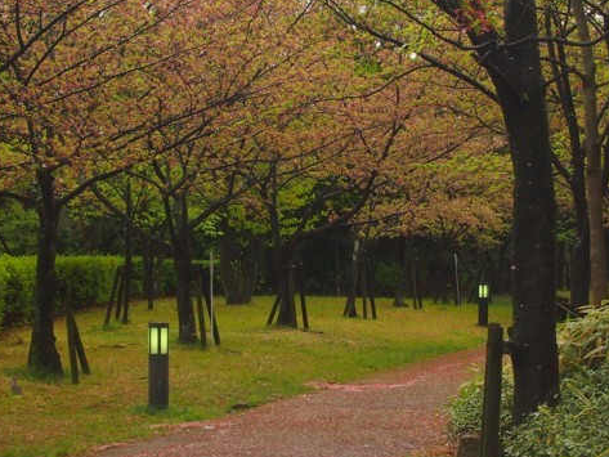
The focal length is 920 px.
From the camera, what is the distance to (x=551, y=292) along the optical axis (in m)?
6.51

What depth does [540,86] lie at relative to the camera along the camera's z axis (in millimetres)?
6586

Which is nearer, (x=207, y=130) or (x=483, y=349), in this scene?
(x=207, y=130)

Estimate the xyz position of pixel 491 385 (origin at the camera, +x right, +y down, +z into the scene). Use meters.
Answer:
(1.28, 1.08, 6.25)

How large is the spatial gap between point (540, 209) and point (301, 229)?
17247mm

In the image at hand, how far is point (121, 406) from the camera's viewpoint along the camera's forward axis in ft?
42.2

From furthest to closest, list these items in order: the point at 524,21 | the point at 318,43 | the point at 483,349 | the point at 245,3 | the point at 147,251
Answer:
the point at 147,251, the point at 483,349, the point at 318,43, the point at 245,3, the point at 524,21

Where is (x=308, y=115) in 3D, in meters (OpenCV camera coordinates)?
(0.10, -2.51, 20.68)

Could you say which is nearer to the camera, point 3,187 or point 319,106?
point 3,187

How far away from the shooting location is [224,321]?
26.0m

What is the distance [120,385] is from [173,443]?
13.1 feet

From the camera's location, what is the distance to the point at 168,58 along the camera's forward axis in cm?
1210

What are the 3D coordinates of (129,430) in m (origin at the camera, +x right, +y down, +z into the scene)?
(-2.10, 2.44, 11.22)

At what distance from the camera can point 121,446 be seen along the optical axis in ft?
34.1

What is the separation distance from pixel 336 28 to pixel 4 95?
384 centimetres

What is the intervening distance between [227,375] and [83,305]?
1283 centimetres

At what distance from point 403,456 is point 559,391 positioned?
11.4 ft

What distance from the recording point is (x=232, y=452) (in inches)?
384

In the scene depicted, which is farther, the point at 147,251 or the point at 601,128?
the point at 147,251

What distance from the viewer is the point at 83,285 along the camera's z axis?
26.9 m

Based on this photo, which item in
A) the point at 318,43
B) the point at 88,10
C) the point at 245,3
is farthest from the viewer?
the point at 318,43

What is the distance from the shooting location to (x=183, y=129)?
55.4 feet

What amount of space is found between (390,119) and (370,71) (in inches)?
70.2
